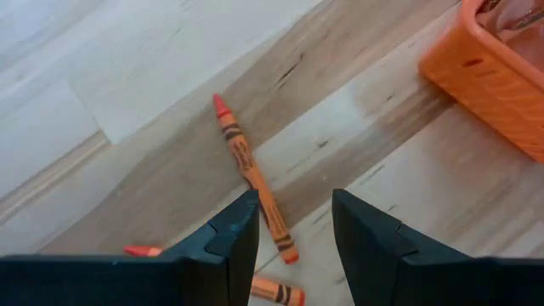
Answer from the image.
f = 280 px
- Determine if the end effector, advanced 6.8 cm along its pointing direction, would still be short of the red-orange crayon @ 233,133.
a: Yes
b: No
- b: No
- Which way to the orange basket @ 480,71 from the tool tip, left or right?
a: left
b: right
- b: right
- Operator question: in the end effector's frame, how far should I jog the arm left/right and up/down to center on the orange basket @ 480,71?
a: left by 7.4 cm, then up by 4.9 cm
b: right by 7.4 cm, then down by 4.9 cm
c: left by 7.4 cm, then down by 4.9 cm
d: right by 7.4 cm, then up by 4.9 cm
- d: right by 7.4 cm, then up by 4.9 cm
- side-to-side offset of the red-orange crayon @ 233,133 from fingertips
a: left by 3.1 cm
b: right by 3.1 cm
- a: left by 3.1 cm
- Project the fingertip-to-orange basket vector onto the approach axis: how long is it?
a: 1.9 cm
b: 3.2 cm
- a: 1.9 cm
